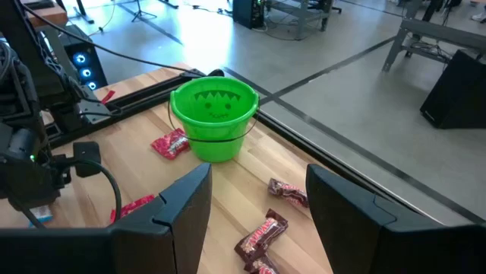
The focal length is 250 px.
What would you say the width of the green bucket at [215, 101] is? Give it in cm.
15.3cm

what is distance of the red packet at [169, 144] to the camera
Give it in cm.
55.6cm

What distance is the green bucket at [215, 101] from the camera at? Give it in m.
0.562m

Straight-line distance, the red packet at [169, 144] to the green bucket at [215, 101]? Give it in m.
0.142m

